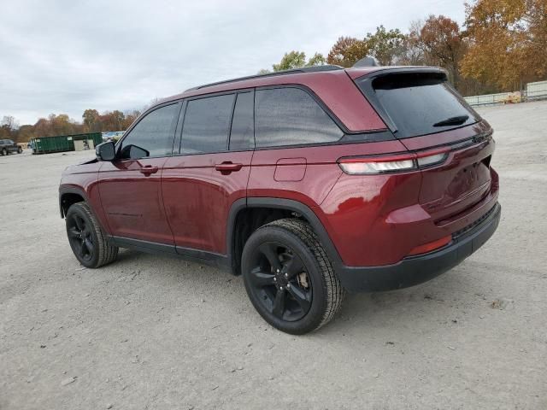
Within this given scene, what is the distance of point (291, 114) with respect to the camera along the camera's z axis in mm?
2979

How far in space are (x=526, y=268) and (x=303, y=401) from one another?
247 cm

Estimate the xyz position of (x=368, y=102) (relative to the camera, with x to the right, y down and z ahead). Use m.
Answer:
(0.58, -0.63, 2.63)

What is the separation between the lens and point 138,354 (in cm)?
299

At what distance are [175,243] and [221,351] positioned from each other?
3.98 feet

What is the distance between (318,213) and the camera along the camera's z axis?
2.68 meters

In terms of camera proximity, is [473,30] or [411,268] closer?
[411,268]

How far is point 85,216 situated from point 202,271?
1.49 meters

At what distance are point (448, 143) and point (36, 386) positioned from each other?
3003 millimetres

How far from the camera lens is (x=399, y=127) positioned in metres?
2.57

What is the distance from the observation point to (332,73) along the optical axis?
2836 mm

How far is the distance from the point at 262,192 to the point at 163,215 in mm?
1272

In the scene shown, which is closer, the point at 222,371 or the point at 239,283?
the point at 222,371

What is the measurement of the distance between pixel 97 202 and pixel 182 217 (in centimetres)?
147

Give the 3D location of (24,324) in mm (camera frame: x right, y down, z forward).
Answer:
(-2091, 1000, 3635)

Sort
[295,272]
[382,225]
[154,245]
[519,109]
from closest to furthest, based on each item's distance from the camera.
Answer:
[382,225], [295,272], [154,245], [519,109]

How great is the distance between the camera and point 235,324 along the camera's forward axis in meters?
3.31

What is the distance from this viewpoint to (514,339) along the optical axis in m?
2.72

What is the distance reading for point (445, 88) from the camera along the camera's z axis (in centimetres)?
322

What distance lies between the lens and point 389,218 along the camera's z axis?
97.7 inches

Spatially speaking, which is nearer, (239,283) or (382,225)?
(382,225)

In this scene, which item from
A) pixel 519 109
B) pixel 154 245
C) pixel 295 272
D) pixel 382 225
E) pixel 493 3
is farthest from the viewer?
pixel 493 3

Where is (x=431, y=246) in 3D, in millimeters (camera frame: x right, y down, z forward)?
(951, 250, 2611)
